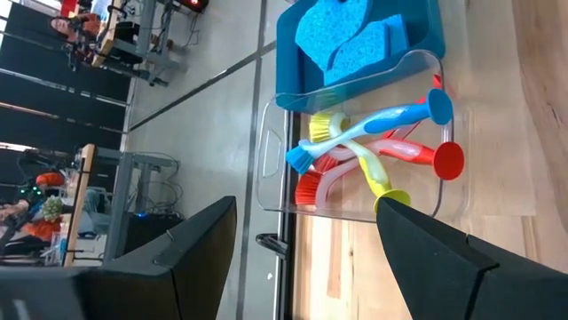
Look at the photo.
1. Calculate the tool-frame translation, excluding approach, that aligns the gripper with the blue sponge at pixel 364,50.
3.9 inches to the right; 2.6 inches up
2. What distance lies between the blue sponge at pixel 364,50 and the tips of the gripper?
13.9 inches
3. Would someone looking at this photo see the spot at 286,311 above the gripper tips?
no
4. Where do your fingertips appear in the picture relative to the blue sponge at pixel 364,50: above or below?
below
